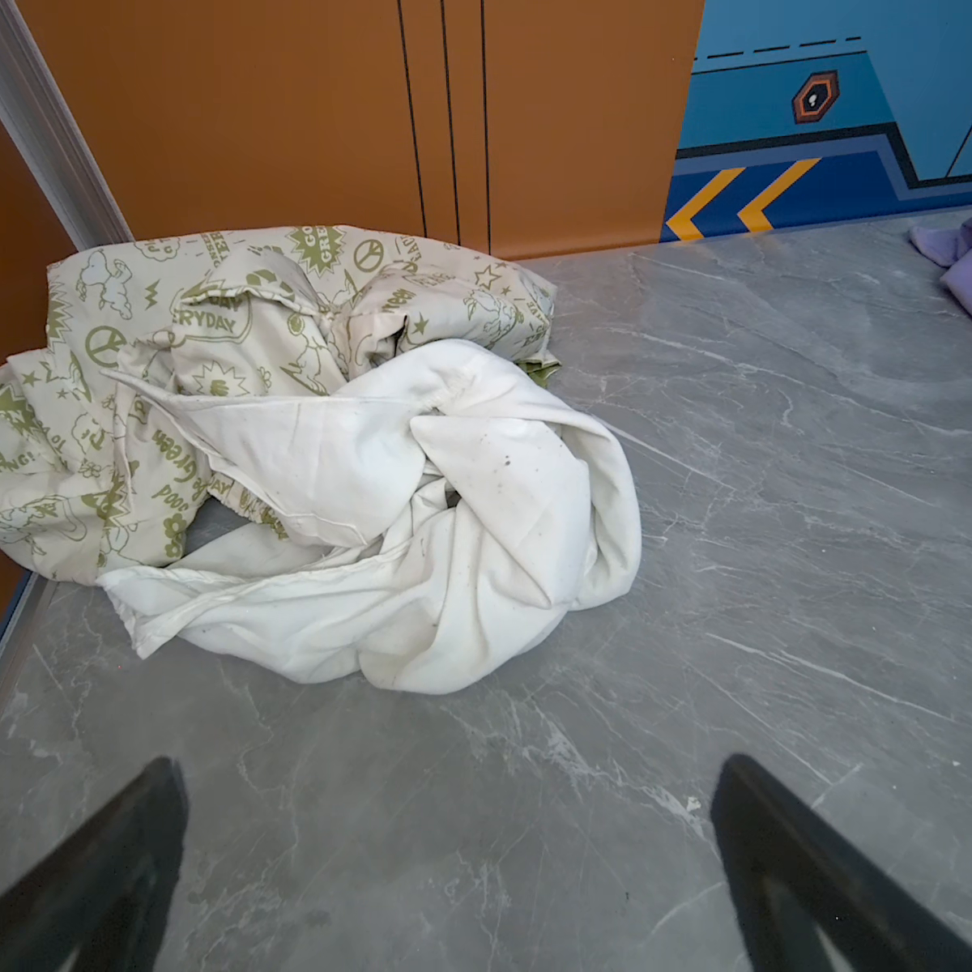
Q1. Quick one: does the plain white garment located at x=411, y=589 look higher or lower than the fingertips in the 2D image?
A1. higher

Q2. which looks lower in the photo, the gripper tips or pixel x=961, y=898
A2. pixel x=961, y=898

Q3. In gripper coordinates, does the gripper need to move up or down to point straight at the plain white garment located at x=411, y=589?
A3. down

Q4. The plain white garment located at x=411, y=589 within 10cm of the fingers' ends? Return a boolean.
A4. false

